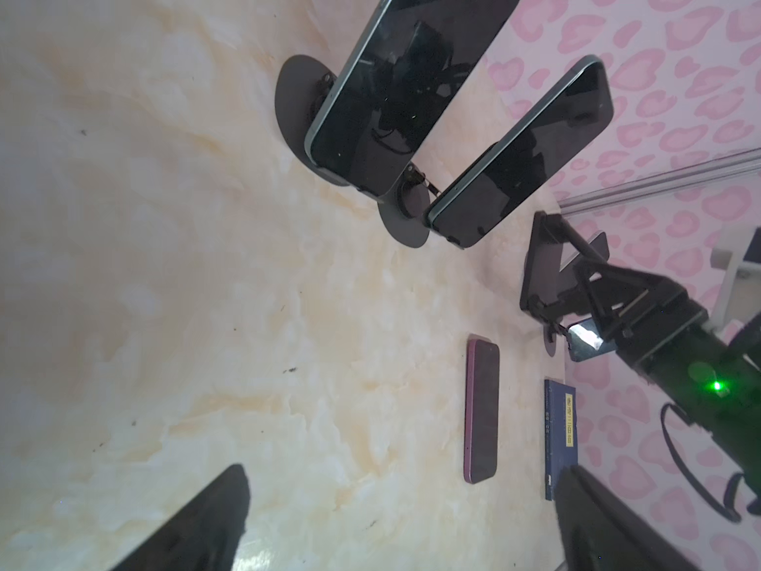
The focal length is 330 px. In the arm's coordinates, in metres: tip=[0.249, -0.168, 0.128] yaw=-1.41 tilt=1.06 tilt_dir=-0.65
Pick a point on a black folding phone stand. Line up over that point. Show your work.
Black folding phone stand: pixel (304, 82)
Where the gripper would land: (207, 432)
Offset right in the image ~ 0.042 m
Offset up in the image ~ 0.213 m
Image right, in the arm's axes = (cos(yaw), sin(yaw)) = (cos(-1.41), sin(-1.41)) = (0.160, -0.987)
Image up, in the arm's axes = (-sin(yaw), cos(yaw)) = (0.987, 0.160)
Move = offset right * image right + offset up * image up = 0.042 * (0.160, -0.987) + 0.213 * (0.987, 0.160) = (0.217, -0.007) m
Target = tip + move = (0.249, -0.168) + (0.217, -0.007) = (0.466, -0.175) m
Distance to move = sqrt(0.217**2 + (-0.007)**2) = 0.217 m
Lined up before moving (within 0.02 m)? 0.217 >= 0.02, so no
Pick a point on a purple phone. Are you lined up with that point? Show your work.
Purple phone: pixel (481, 429)
Where the gripper would land: (207, 432)
Offset right in the image ~ 0.289 m
Offset up in the image ~ -0.042 m
Image right, in the arm's axes = (cos(yaw), sin(yaw)) = (cos(-1.41), sin(-1.41)) = (0.160, -0.987)
Image up, in the arm's axes = (-sin(yaw), cos(yaw)) = (0.987, 0.160)
Move = offset right * image right + offset up * image up = 0.289 * (0.160, -0.987) + (-0.042) * (0.987, 0.160) = (0.005, -0.292) m
Target = tip + move = (0.249, -0.168) + (0.005, -0.292) = (0.254, -0.460) m
Distance to move = sqrt(0.005**2 + (-0.292)**2) = 0.292 m
Lined up (within 0.02 m)? 0.292 >= 0.02, so no
